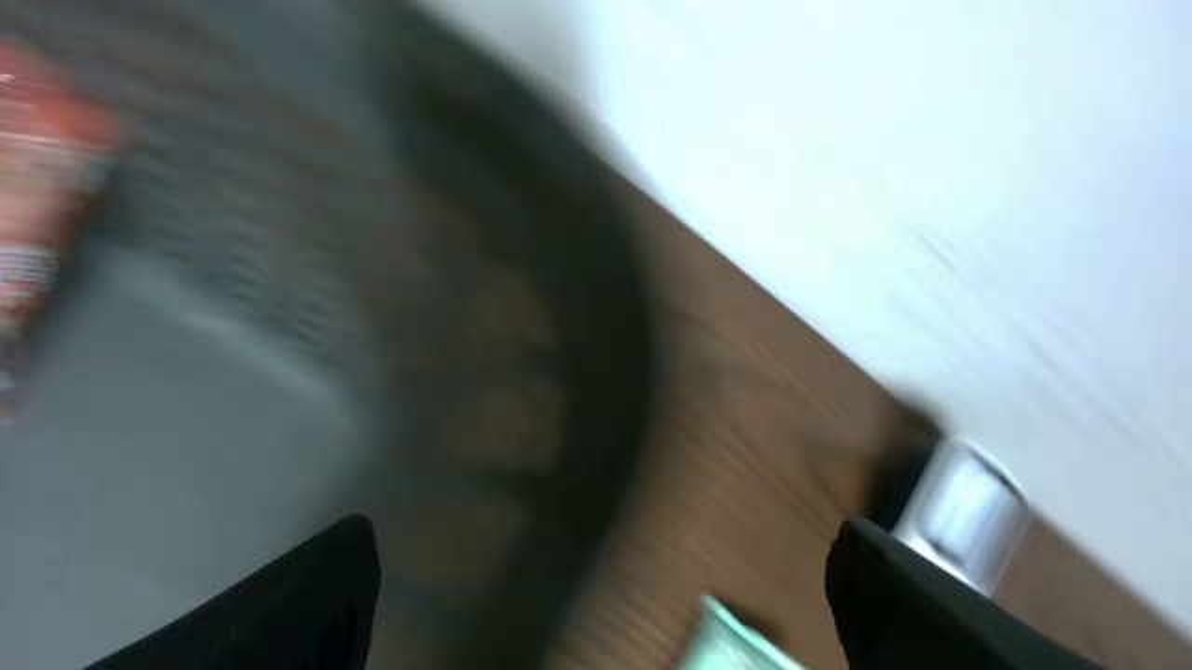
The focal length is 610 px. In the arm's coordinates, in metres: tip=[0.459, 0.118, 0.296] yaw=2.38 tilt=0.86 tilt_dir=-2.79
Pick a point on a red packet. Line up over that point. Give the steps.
Red packet: at (60, 131)
Going straight down, the gripper lands at: (358, 523)
Offset right in the picture ≈ -0.125 m
Offset up in the picture ≈ 0.123 m
Picture right, in the arm's axes = (cos(yaw), sin(yaw)) = (cos(2.38), sin(2.38)) = (-0.724, 0.690)
Picture up, in the arm's axes = (-sin(yaw), cos(yaw)) = (-0.690, -0.724)
Move = offset right × picture right + offset up × picture up = -0.125 × (-0.724, 0.690) + 0.123 × (-0.690, -0.724) = (0.006, -0.175) m
Target = tip + move = (0.459, 0.118) + (0.006, -0.175) = (0.465, -0.057) m
Length of the move = √(0.006² + (-0.175)²) = 0.175 m
Already lined up (within 0.02 m)? 0.175 ≥ 0.02, so no
